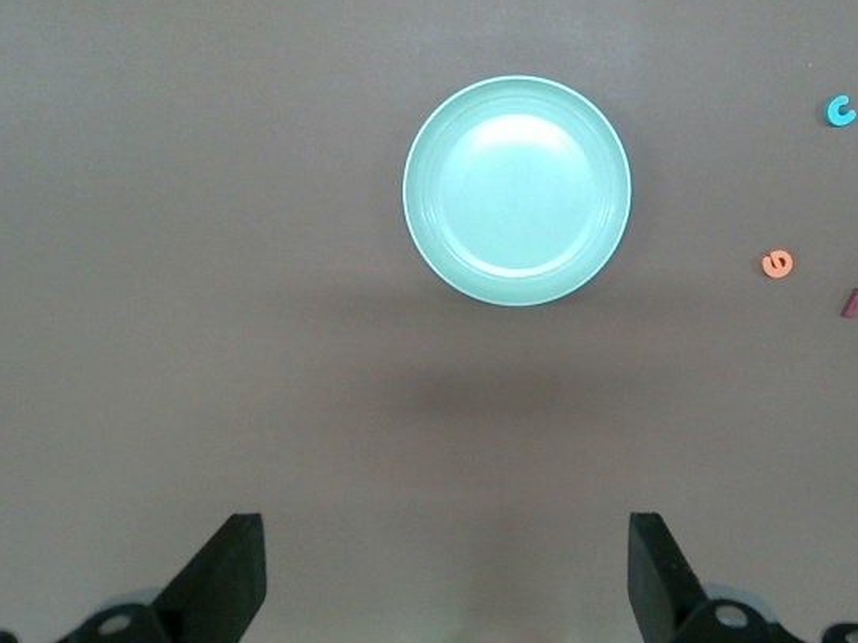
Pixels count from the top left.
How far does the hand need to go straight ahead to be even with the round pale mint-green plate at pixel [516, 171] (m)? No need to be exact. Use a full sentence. The gripper's remaining advance to be level with the round pale mint-green plate at pixel [516, 171] is 0.40 m.
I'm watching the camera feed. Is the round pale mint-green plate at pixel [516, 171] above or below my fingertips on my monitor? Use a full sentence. In the image, the round pale mint-green plate at pixel [516, 171] is above the fingertips.
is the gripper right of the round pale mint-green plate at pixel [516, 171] no
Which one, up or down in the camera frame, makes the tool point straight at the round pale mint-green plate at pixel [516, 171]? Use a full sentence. To line up on the round pale mint-green plate at pixel [516, 171], the camera view shows the gripper should go up.
